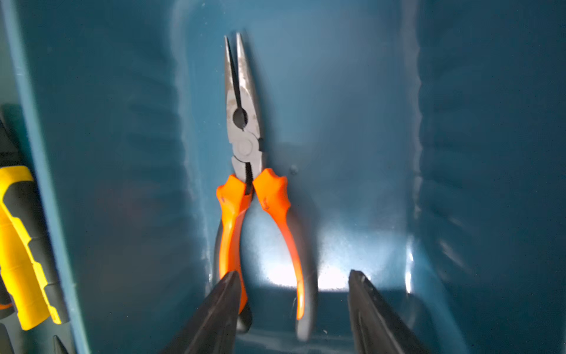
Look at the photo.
From where this photo was taken, how far away is the spot at (x=298, y=319)? Use metres. Reply in plain English.
=> I'd estimate 0.117 meters.
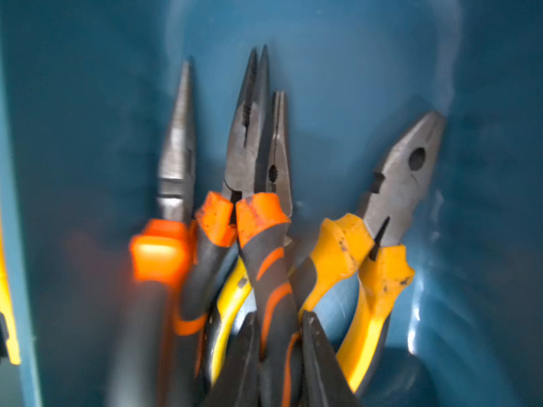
From where this photo was taken, how far away is the spot at (x=472, y=361)? Use metres. Reply in plain English.
=> I'd estimate 0.100 meters.
